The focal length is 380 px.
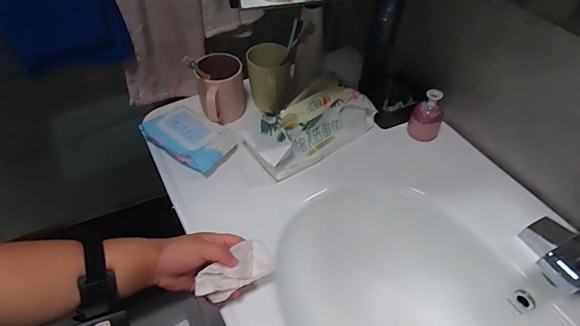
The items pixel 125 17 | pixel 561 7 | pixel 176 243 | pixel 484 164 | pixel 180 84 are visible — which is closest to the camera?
pixel 176 243

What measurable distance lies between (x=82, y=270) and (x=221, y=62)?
1.319 ft

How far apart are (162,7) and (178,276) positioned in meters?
0.43

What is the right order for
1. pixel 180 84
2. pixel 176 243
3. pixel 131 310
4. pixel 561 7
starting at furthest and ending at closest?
pixel 561 7, pixel 131 310, pixel 180 84, pixel 176 243

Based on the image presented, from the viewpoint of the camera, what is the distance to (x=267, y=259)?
0.49 metres

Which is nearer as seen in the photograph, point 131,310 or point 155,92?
point 155,92

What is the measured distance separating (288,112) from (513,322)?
1.583ft

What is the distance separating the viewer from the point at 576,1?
1.69 metres

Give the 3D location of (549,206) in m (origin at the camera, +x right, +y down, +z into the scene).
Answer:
(0.413, 0.069, 0.600)

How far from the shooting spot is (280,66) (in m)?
0.66

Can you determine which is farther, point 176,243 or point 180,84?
point 180,84

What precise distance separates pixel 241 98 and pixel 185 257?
33.6 centimetres

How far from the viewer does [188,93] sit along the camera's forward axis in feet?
2.50

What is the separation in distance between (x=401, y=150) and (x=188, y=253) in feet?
1.44

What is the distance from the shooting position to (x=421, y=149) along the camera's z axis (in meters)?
0.70

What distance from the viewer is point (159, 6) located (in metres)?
0.62

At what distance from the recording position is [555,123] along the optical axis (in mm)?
537

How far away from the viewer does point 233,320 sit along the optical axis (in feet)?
1.59

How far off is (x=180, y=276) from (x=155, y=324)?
1.09m

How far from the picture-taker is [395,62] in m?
0.71

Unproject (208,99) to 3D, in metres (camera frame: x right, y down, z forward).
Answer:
(-0.137, -0.106, 0.632)

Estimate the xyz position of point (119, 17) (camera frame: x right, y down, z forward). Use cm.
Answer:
(-27.8, -23.8, 61.6)
